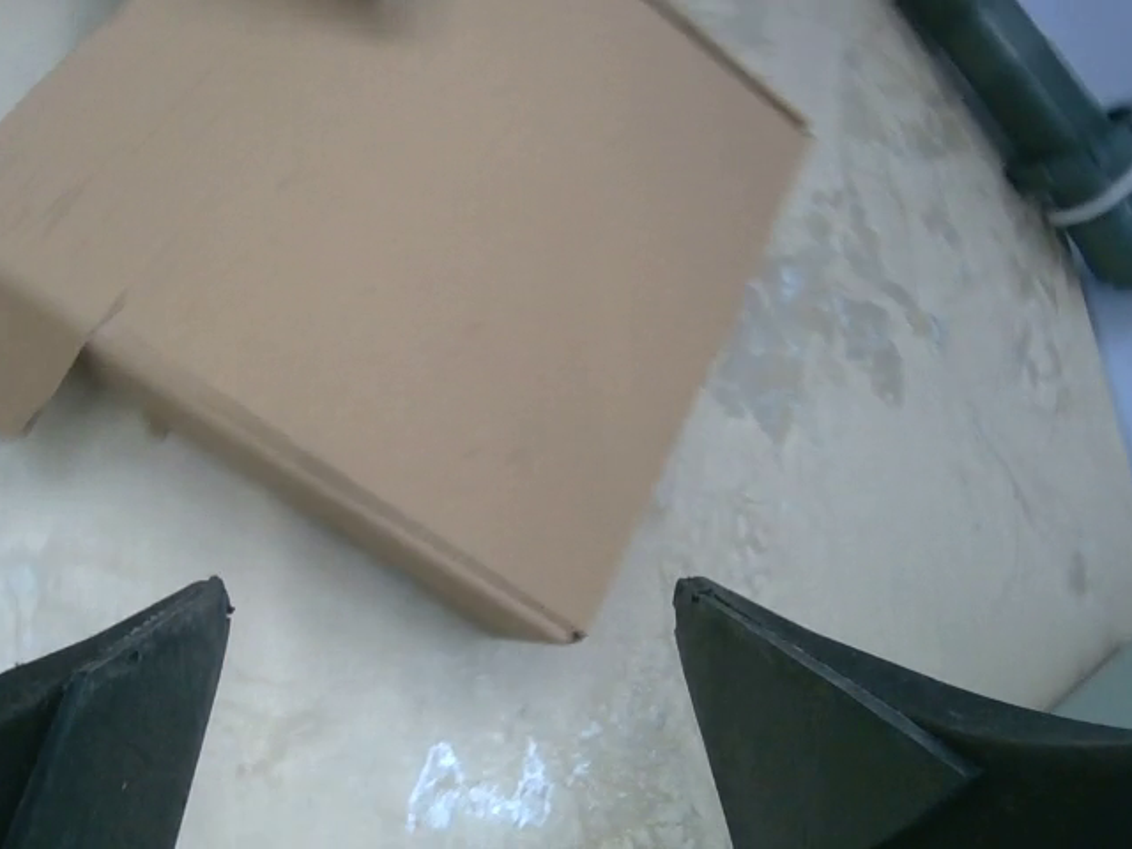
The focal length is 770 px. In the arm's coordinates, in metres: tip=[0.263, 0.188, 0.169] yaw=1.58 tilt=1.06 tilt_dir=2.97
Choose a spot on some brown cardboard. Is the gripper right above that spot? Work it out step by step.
Brown cardboard: at (377, 225)
Spot straight below the gripper: (325, 588)
Gap right in the picture ~ 0.003 m
Gap up in the picture ~ 0.120 m
Picture right, in the arm's axes = (cos(yaw), sin(yaw)) = (cos(1.58), sin(1.58)) = (-0.009, 1.000)
Picture up, in the arm's axes = (-sin(yaw), cos(yaw)) = (-1.000, -0.009)
Move = gap right * picture right + gap up * picture up = 0.003 * (-0.009, 1.000) + 0.120 * (-1.000, -0.009) = (-0.120, 0.002) m
Target = tip + move = (0.263, 0.188) + (-0.120, 0.002) = (0.143, 0.190) m
Length of the move = sqrt((-0.120)**2 + 0.002**2) = 0.120 m
Lined up (within 0.02 m)? 0.120 >= 0.02, so no
